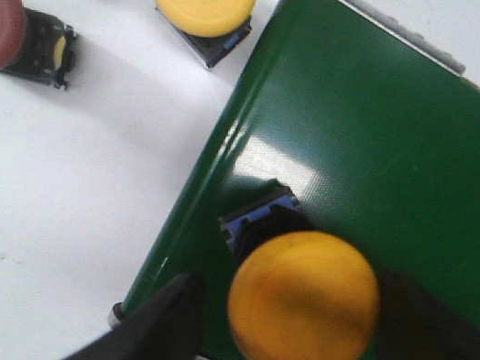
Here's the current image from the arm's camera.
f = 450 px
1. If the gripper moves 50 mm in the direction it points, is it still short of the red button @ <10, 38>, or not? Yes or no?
yes
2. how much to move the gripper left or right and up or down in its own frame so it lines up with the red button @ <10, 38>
left: 9.4 cm / up: 6.9 cm
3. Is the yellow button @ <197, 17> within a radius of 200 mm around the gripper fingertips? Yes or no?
yes
